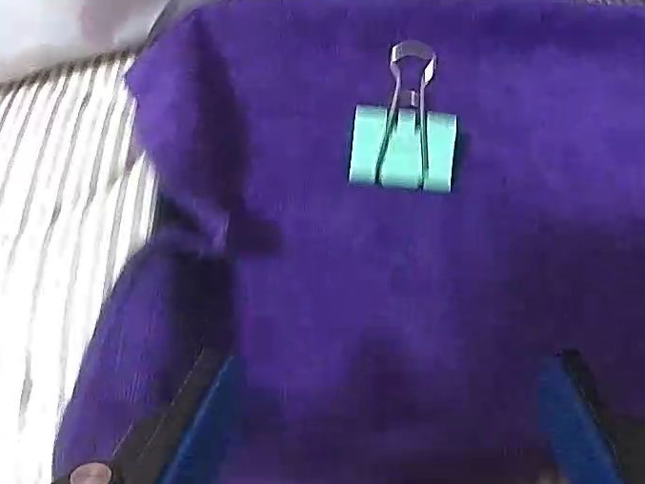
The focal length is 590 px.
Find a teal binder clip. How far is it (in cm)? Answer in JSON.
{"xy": [393, 152], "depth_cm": 23.4}
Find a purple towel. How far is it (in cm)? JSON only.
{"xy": [393, 324], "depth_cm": 20.1}
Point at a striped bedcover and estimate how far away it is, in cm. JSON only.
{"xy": [2, 212], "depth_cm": 22.0}
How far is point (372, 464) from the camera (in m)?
0.169
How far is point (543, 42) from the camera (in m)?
0.287
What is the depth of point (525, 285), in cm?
21.4
